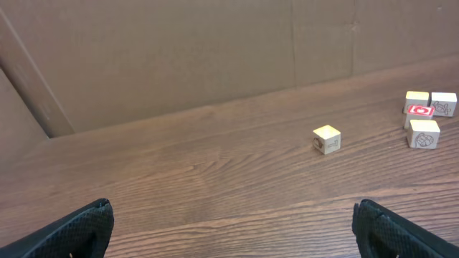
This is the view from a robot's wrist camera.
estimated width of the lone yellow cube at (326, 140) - 4.0 centimeters
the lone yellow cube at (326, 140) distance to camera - 35.0 centimeters
